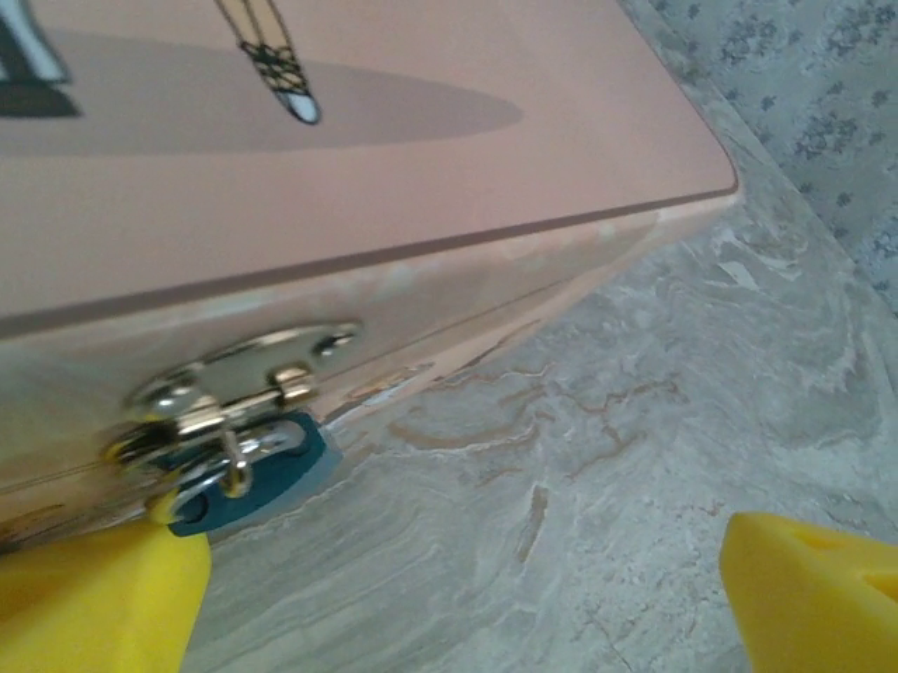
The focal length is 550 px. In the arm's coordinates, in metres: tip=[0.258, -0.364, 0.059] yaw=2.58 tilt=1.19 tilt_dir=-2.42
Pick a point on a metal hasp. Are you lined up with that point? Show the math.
Metal hasp: at (232, 397)
Spot straight below the gripper: (348, 585)
Gap right in the image ≈ -0.045 m
Gap up in the image ≈ 0.004 m
Image right, in the arm's axes = (cos(yaw), sin(yaw)) = (cos(2.58), sin(2.58)) = (-0.846, 0.533)
Image up, in the arm's axes = (-sin(yaw), cos(yaw)) = (-0.533, -0.846)
Move = gap right × image right + gap up × image up = -0.045 × (-0.846, 0.533) + 0.004 × (-0.533, -0.846) = (0.036, -0.027) m
New position = tip + move = (0.258, -0.364) + (0.036, -0.027) = (0.294, -0.391) m
Length of the move = √(0.036² + (-0.027)²) = 0.045 m
Lined up (within 0.02 m)? 0.045 ≥ 0.02, so no
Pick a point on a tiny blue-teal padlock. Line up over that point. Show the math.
Tiny blue-teal padlock: at (268, 476)
Spot straight below the gripper: (348, 585)
Gap right in the image ≈ -0.035 m
Gap up in the image ≈ 0.001 m
Image right, in the arm's axes = (cos(yaw), sin(yaw)) = (cos(2.58), sin(2.58)) = (-0.846, 0.533)
Image up, in the arm's axes = (-sin(yaw), cos(yaw)) = (-0.533, -0.846)
Move = gap right × image right + gap up × image up = -0.035 × (-0.846, 0.533) + 0.001 × (-0.533, -0.846) = (0.029, -0.020) m
New position = tip + move = (0.258, -0.364) + (0.029, -0.020) = (0.287, -0.384) m
Length of the move = √(0.029² + (-0.020)²) = 0.035 m
Lined up before the move (within 0.02 m)? 0.035 ≥ 0.02, so no
